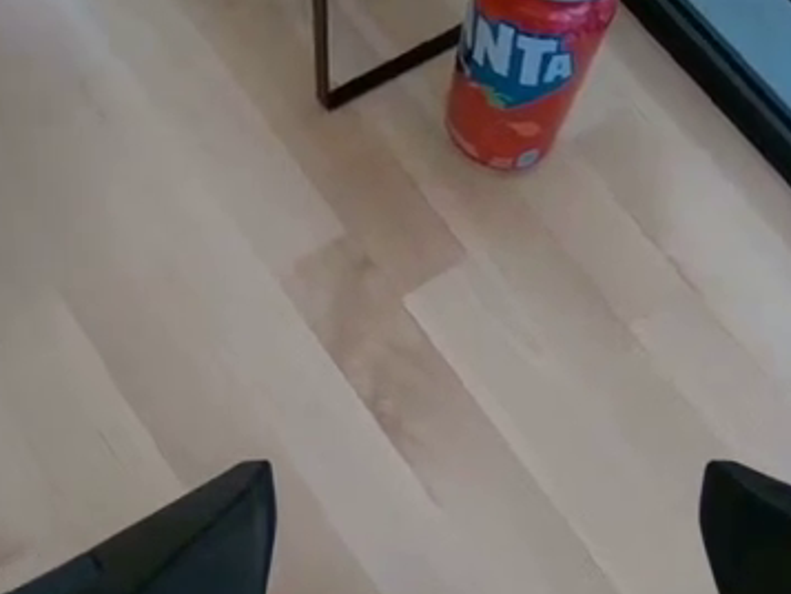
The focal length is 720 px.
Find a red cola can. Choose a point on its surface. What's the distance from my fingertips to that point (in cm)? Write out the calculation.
Where the fingertips would meet: pixel (496, 506), depth ≈ 10.9 cm
Red cola can: pixel (532, 27), depth ≈ 30.7 cm
Forward = object depth − fingertip depth = 30.7 − 10.9 = 19.8 cm
Right of the fingertips ≈ 3.5 cm
Down from the fingertips ≈ -17.1 cm
Distance = √(forward² + right² + down²) = √(19.8² + 3.5² + (-17.1)²) = 26.4 cm
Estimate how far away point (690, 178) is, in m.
0.423
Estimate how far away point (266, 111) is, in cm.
40.4
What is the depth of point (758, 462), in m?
0.373
